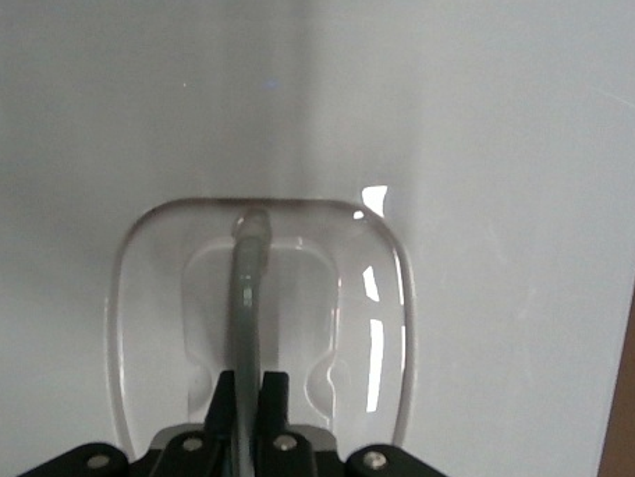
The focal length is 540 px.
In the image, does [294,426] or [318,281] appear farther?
[318,281]

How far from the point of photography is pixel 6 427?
0.688ft

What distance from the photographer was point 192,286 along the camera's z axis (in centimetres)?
19.8

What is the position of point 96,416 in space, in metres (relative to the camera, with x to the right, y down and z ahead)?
(-0.088, 0.071, 0.211)

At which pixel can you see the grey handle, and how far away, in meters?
(248, 286), 0.171 meters

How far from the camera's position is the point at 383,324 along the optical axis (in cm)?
21.2

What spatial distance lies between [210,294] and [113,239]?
0.042 meters

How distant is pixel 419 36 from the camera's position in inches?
7.27

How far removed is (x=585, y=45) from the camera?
193 mm

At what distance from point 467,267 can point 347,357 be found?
5.8 centimetres

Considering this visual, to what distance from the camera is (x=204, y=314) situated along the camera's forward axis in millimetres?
200

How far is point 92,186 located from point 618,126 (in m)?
0.194

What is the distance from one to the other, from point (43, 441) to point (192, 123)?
141 millimetres

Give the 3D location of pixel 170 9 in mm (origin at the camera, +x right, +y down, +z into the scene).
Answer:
(-49, -77, 175)

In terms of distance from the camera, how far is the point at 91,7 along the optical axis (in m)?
0.173

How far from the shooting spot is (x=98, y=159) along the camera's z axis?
7.42 inches

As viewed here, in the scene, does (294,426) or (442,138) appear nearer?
(294,426)

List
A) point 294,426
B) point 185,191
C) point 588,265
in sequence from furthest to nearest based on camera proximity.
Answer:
point 588,265, point 185,191, point 294,426
